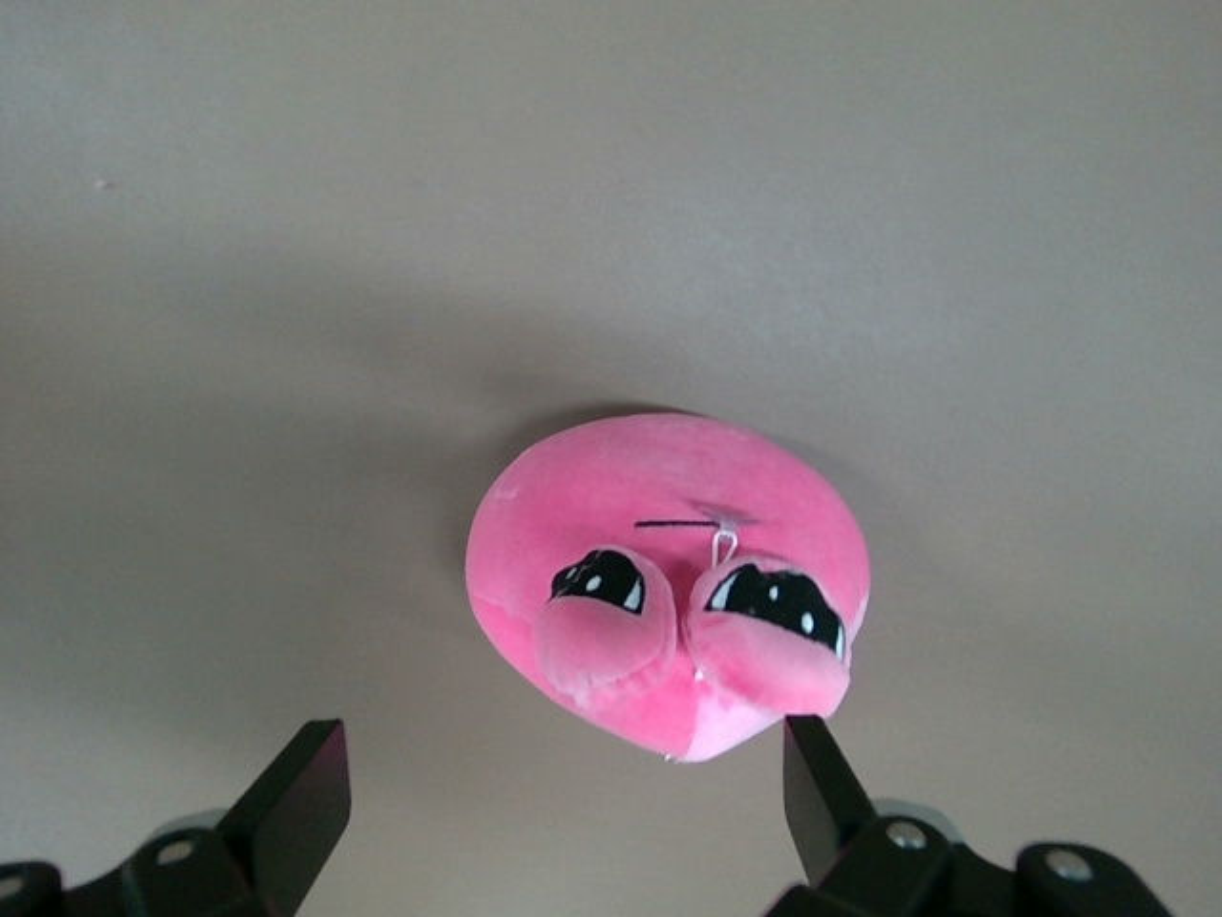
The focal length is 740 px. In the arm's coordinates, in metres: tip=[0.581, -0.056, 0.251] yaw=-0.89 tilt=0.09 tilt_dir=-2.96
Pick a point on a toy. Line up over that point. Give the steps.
Toy: pixel (669, 574)
Where the gripper would land: (591, 594)
Gap right in the image ~ 0.027 m
Gap up in the image ~ -0.004 m
Image right, in the arm's axes = (cos(yaw), sin(yaw)) = (cos(-0.89), sin(-0.89)) = (0.629, -0.777)
Image up, in the arm's axes = (-sin(yaw), cos(yaw)) = (0.777, 0.629)
Move = gap right * image right + gap up * image up = 0.027 * (0.629, -0.777) + (-0.004) * (0.777, 0.629) = (0.014, -0.023) m
Target = tip + move = (0.581, -0.056) + (0.014, -0.023) = (0.595, -0.079) m
Length of the move = sqrt(0.014**2 + (-0.023)**2) = 0.027 m
Lined up before the move (within 0.02 m)? 0.027 >= 0.02, so no
